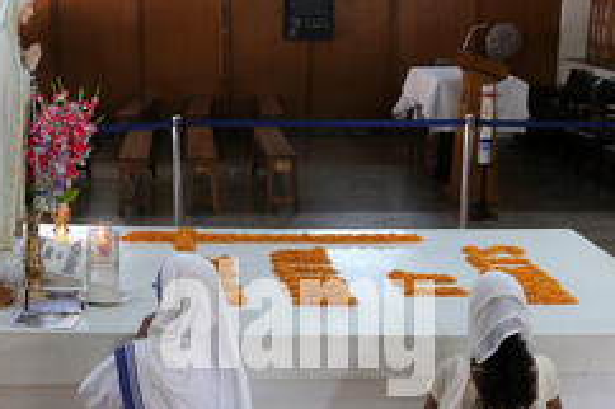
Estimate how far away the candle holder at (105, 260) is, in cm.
401.6
